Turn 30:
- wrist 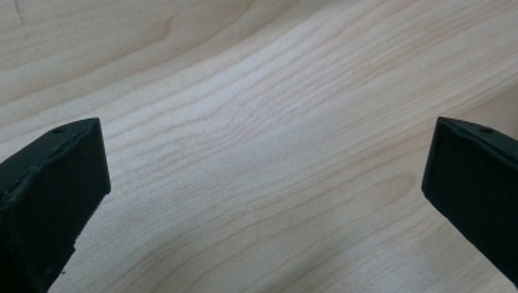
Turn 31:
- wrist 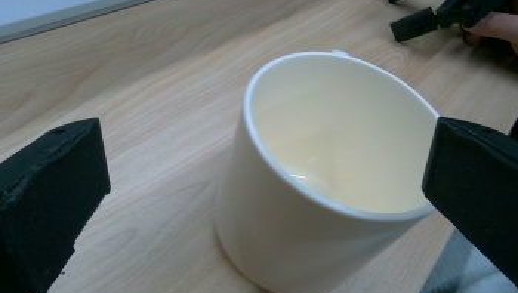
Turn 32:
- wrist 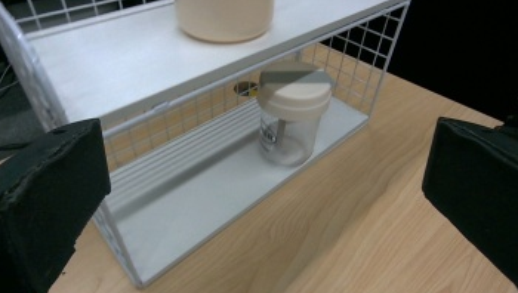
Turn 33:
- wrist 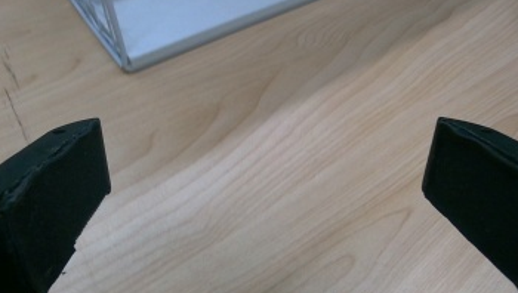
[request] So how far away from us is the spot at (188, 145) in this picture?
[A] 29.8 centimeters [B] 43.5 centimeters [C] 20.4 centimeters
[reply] [C] 20.4 centimeters
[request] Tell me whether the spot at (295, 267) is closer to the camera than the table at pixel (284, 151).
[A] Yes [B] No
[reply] [A] Yes
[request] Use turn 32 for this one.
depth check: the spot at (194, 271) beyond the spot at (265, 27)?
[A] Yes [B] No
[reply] [A] Yes
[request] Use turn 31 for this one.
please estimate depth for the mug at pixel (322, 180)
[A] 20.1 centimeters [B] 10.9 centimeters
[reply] [A] 20.1 centimeters
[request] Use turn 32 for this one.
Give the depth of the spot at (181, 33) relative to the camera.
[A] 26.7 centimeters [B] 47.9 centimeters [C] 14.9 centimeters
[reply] [A] 26.7 centimeters
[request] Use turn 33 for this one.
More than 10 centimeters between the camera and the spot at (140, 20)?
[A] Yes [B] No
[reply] [A] Yes
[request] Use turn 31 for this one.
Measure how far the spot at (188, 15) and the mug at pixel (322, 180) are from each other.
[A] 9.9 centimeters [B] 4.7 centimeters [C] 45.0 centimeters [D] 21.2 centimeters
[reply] [D] 21.2 centimeters
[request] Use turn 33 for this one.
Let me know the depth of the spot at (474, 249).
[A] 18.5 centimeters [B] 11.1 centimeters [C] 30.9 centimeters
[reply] [A] 18.5 centimeters
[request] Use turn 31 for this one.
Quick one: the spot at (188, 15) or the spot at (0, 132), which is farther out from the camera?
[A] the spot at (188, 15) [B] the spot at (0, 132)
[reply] [A] the spot at (188, 15)
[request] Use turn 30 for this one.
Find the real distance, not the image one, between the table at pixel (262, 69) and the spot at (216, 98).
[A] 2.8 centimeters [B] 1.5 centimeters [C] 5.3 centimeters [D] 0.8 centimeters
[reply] [A] 2.8 centimeters
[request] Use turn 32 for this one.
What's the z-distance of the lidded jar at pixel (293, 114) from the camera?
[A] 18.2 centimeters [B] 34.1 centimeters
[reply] [B] 34.1 centimeters
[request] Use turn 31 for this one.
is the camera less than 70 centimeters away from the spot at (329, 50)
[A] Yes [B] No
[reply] [A] Yes
